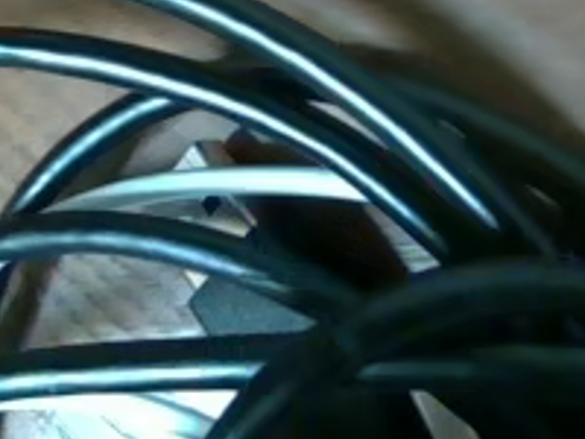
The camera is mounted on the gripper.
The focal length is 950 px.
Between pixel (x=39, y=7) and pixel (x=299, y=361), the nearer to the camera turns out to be pixel (x=299, y=361).
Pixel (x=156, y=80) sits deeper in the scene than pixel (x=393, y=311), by 0.02 m.
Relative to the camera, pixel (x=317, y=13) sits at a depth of 0.10 m.
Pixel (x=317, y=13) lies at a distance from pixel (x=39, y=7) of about 0.04 m.
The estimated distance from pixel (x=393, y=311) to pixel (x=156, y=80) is 0.04 m.
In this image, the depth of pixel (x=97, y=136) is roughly 0.10 m.
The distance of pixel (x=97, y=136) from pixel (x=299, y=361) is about 0.04 m.
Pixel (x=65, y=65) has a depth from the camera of 0.10 m.
